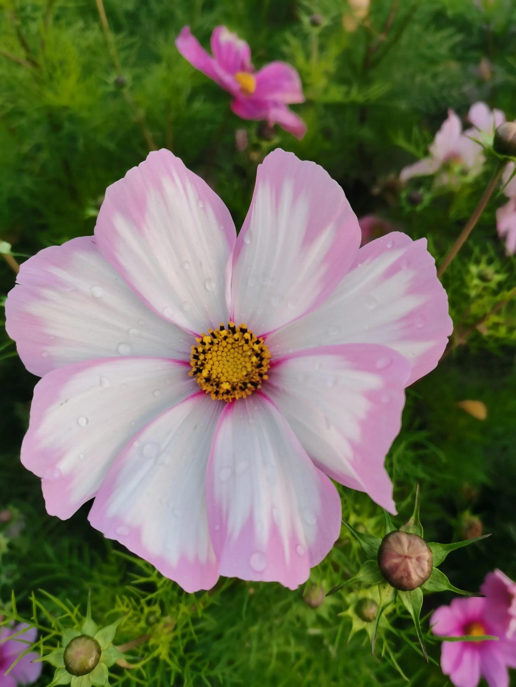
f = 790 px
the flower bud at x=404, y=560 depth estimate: 14cm.
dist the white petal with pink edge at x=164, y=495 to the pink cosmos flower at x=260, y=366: 3cm.
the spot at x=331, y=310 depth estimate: 15cm.
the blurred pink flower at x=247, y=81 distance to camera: 22cm.
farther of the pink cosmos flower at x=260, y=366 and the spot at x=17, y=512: The spot at x=17, y=512.
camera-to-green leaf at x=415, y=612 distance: 14cm.
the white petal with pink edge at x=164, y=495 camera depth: 15cm.
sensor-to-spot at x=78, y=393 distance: 14cm.
